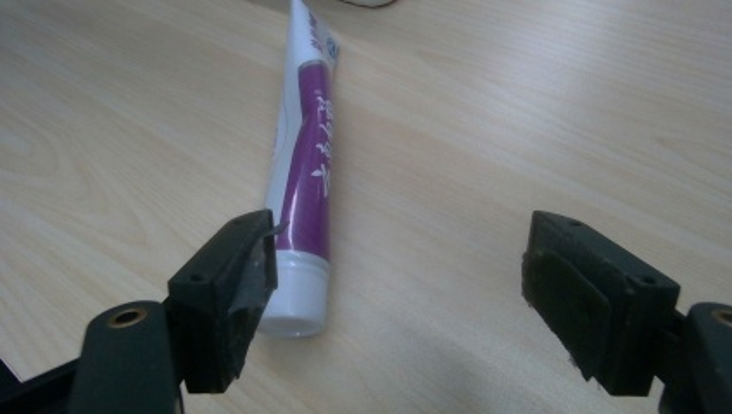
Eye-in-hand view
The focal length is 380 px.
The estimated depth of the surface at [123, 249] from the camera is 17cm.
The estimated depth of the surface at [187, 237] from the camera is 17cm.
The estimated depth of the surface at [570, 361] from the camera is 14cm.
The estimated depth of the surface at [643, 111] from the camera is 21cm.
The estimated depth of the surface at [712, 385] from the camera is 5cm.
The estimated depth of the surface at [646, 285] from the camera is 6cm.
